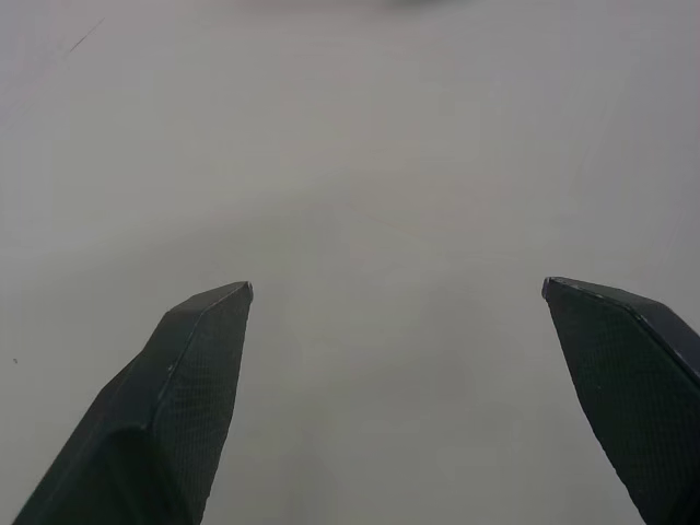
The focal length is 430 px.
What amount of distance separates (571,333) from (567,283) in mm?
11

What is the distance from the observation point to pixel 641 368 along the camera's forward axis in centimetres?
6.7

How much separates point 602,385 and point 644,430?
1.1 cm

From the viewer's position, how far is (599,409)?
7.6cm

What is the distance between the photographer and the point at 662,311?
0.231 feet

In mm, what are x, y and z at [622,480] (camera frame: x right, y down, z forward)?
(45, 36, 71)

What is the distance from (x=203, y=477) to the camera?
0.221 ft

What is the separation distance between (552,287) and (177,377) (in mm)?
81

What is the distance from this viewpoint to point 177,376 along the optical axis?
0.203 feet

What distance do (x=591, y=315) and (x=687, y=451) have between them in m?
0.028

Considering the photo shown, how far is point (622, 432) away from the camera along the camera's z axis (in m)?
0.071

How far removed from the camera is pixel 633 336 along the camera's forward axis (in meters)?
0.070

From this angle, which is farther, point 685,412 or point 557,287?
point 557,287

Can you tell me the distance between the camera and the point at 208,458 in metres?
0.070

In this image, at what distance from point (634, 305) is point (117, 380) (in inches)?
3.29

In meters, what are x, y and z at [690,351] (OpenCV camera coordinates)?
(0.050, 0.013, 0.062)

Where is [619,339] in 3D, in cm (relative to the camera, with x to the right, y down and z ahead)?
(4.6, 1.3, 7.3)

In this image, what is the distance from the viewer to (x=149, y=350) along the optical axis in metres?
0.065
